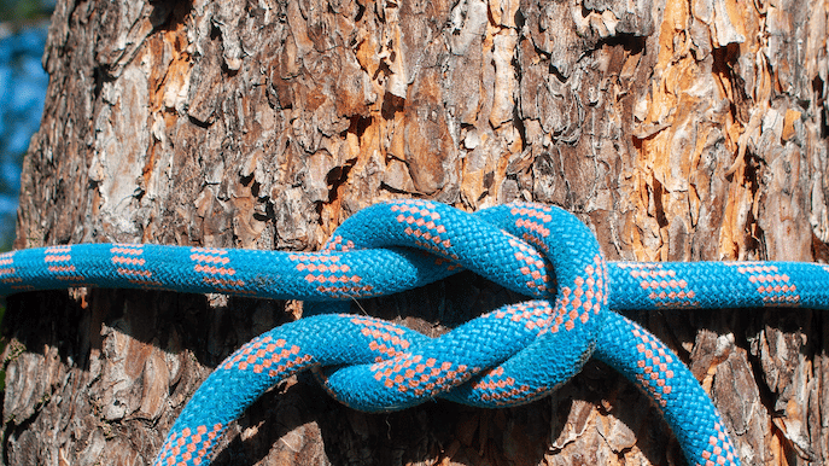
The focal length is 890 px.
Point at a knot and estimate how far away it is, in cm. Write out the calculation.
Location: (492, 337)
Edges: (323, 371), (606, 264)
Apparent size = √((606 − 323)² + (371 − 264)²) = 303 px
Actual size ≈ 6.2 cm
Depth = focal length × actual size ÷ apparent size = 890 × 6.2 ÷ 303 = 18.2 cm
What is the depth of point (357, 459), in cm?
19.2
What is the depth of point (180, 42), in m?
0.211
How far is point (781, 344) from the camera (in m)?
0.205
